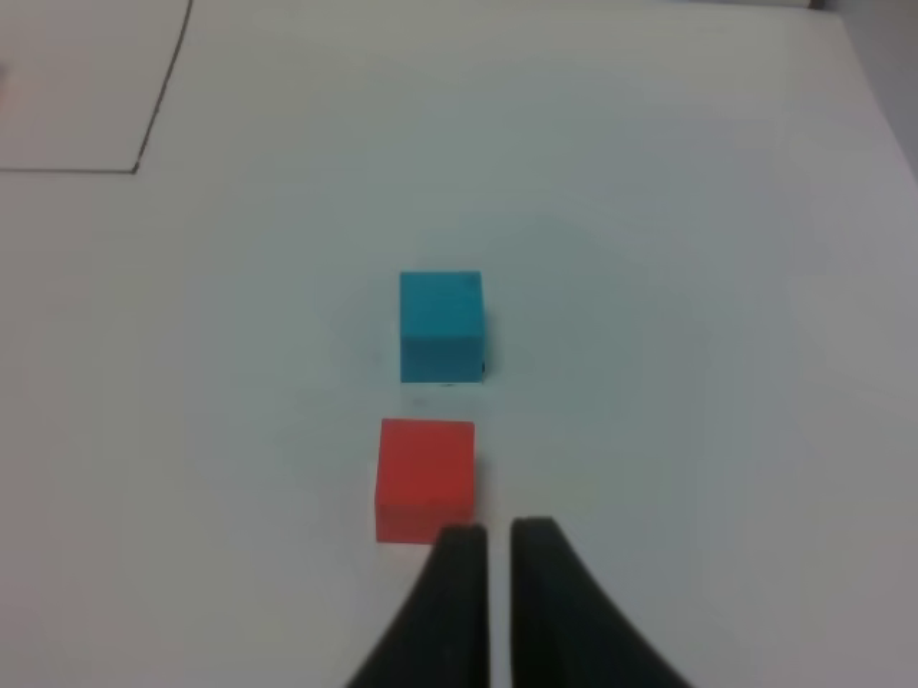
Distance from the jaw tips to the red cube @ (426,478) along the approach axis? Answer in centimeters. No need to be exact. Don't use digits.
twenty-two centimetres
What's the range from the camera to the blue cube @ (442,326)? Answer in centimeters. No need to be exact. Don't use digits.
forty-one centimetres
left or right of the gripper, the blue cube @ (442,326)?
left
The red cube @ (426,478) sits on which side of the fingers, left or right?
left
